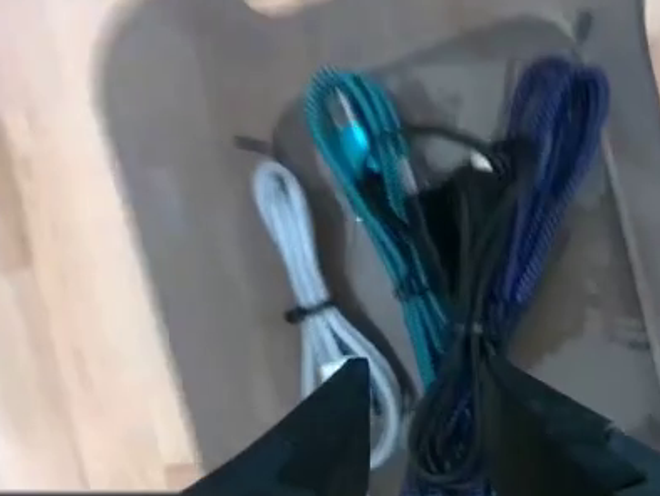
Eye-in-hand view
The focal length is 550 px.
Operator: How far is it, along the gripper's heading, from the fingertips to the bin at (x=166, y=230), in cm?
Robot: 13.7 centimetres
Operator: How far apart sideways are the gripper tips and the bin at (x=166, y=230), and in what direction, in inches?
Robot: 4.1 inches to the left
